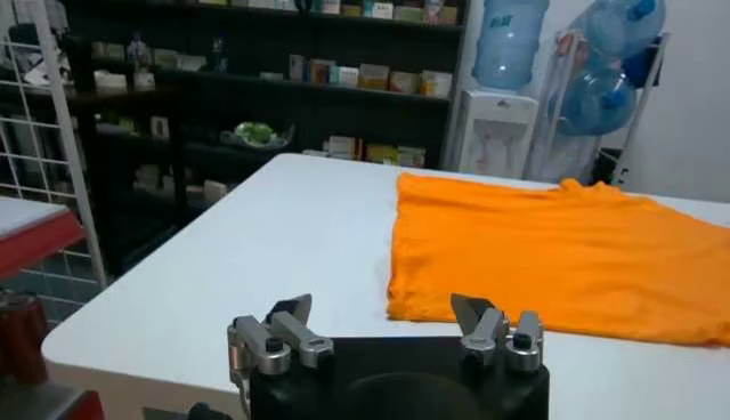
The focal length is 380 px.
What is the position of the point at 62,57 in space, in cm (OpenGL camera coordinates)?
(-120.3, 62.8, -148.0)

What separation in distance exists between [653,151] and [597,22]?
34.66 inches

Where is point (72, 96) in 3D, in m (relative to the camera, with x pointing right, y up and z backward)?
(-1.036, 0.423, -1.318)

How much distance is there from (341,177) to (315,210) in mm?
162

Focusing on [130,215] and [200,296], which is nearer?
[200,296]

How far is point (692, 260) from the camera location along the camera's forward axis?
1.648 feet

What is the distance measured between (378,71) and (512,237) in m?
1.55

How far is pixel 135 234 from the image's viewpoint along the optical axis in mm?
1933

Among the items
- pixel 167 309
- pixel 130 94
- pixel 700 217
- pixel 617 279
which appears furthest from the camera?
pixel 130 94

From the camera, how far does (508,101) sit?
160.1cm

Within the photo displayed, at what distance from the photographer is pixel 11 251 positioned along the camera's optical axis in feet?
1.56

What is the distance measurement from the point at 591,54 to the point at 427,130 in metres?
0.81

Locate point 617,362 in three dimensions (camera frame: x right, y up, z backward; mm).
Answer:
(215, -124, -317)

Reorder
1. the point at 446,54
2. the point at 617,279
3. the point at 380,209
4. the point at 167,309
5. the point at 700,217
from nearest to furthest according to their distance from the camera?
the point at 167,309 < the point at 617,279 < the point at 380,209 < the point at 700,217 < the point at 446,54

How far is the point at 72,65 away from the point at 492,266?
1.68 metres

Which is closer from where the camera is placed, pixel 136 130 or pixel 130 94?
pixel 130 94

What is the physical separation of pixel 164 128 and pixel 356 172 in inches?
70.89

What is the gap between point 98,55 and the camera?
6.783 ft

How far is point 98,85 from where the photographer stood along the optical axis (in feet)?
5.14

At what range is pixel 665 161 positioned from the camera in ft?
6.46

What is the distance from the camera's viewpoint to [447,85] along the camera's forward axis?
1716 millimetres

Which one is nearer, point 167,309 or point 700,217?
point 167,309

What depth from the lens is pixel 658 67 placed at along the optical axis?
151.2 centimetres
